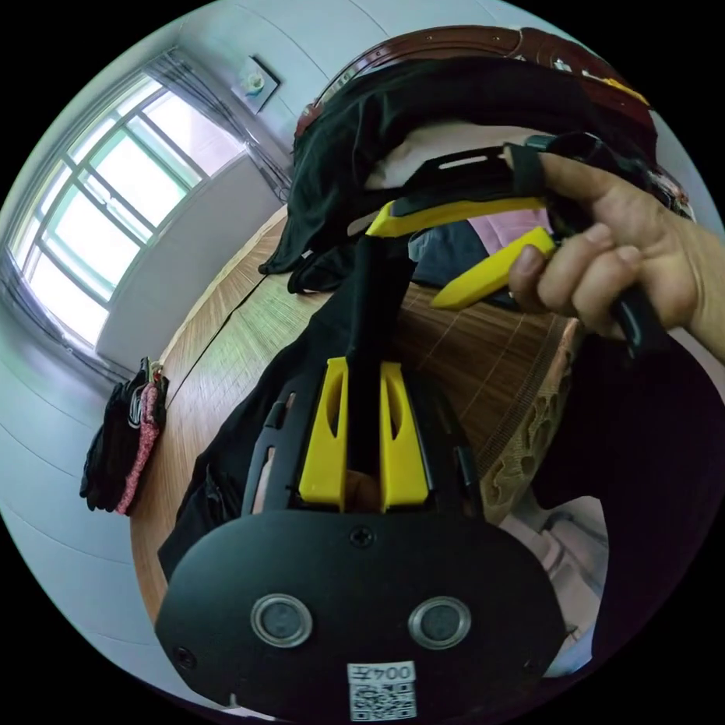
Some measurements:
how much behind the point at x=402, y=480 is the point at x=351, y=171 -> 26.4 cm
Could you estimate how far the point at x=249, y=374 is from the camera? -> 38.4 cm
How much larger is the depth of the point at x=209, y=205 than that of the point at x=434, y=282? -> 105.0 cm
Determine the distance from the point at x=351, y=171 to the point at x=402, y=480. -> 48.3 cm
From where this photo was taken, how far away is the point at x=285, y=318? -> 41.8 cm
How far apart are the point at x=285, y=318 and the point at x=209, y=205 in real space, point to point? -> 190.5 cm
